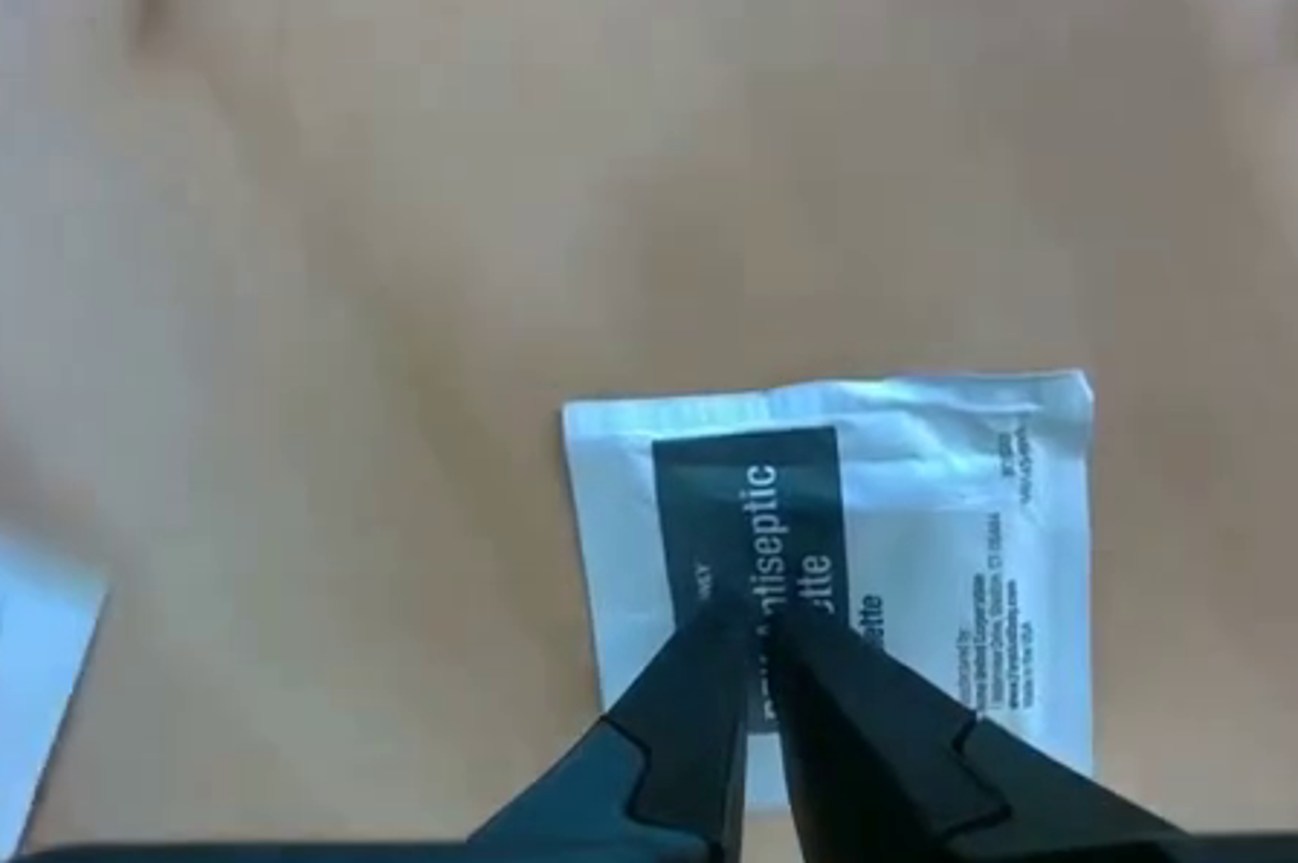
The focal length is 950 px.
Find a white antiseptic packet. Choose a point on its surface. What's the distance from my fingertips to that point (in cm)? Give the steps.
Where the fingertips would meet: at (786, 652), depth ≈ 10.9 cm
White antiseptic packet: at (876, 502), depth ≈ 9.2 cm
Forward = object depth - fingertip depth = 9.2 - 10.9 = -1.7 cm
Right of the fingertips ≈ 0.7 cm
Down from the fingertips ≈ -1.7 cm
Total distance = √(forward² + right² + down²) = √((-1.7)² + 0.7² + (-1.7)²) = 2.5 cm
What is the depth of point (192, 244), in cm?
8.5
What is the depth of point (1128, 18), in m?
0.081
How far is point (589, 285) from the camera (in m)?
0.087
